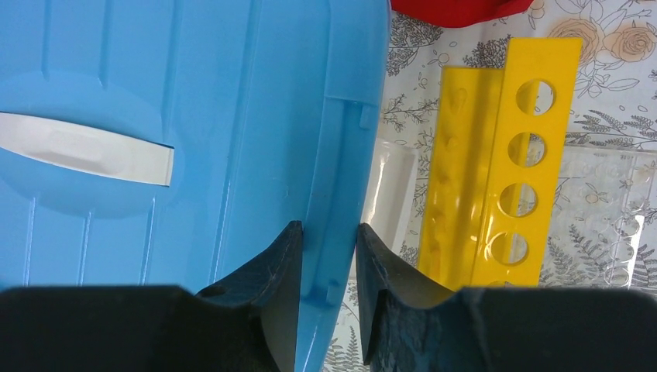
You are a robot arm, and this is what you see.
Prompt: Estimate the distance between the camera and the blue lid.
(1) 148 millimetres (2) 97 millimetres
Response: (1) 148 millimetres

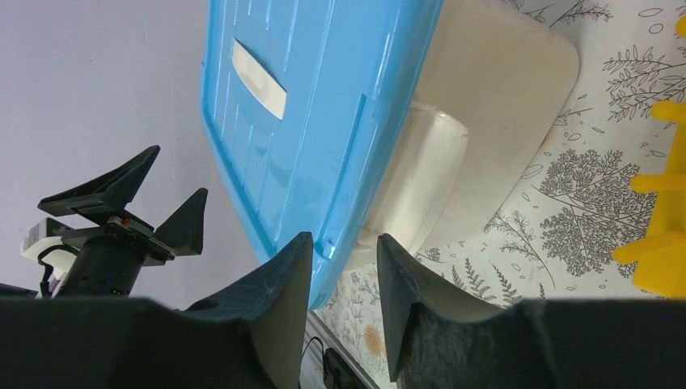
Prompt: Estimate the distance between the camera and the long yellow holed rack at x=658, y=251.
(1) 96 millimetres (2) 176 millimetres
Response: (2) 176 millimetres

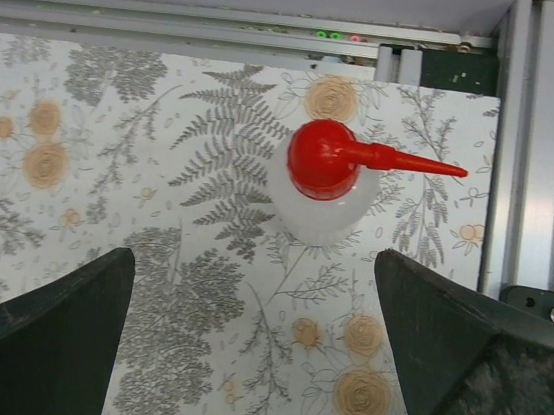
Prompt: Estimate the distance between the camera and the red dropper bulb.
(1) 179 millimetres (2) 83 millimetres
Response: (1) 179 millimetres

